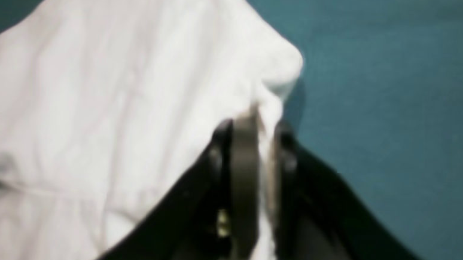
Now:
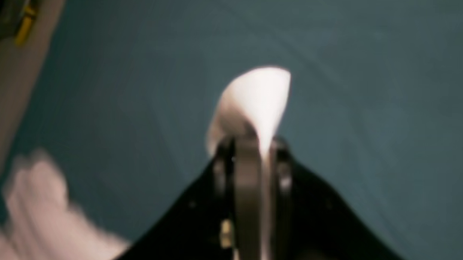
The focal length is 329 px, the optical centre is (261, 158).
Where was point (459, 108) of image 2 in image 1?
hidden
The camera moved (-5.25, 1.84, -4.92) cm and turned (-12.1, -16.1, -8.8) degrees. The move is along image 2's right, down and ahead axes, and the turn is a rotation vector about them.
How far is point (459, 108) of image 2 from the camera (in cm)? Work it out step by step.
In image 1: hidden, so can't triangulate
Depth by eye: about 16.2 cm
